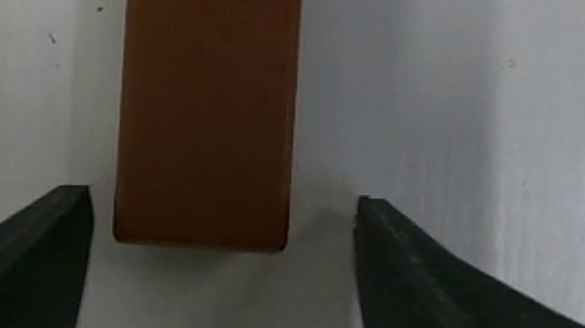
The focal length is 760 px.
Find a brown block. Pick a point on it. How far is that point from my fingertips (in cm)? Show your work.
Where the fingertips would meet: pixel (218, 213), depth ≈ 14.9 cm
Brown block: pixel (213, 16), depth ≈ 12.6 cm
Forward = object depth - fingertip depth = 12.6 - 14.9 = -2.3 cm
Right of the fingertips ≈ 0.0 cm
Down from the fingertips ≈ -3.5 cm
Straight-line distance = √(forward² + right² + down²) = √((-2.3)² + 0.0² + (-3.5)²) = 4.2 cm
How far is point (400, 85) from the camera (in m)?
0.156
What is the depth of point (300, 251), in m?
0.156
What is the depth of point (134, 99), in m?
0.127
